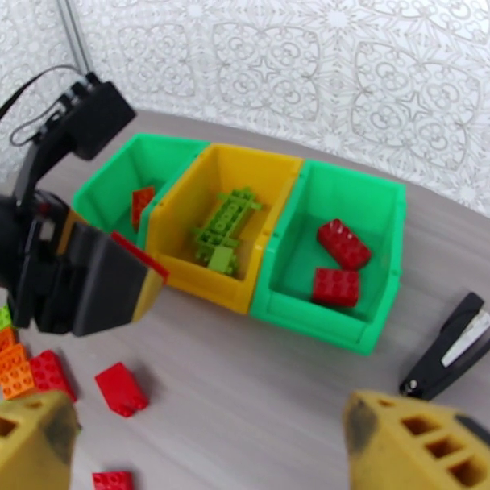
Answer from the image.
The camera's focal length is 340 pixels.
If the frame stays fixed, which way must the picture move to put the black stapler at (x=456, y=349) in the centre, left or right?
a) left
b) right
a)
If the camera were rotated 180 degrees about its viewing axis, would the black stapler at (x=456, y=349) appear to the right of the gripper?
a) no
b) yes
a)
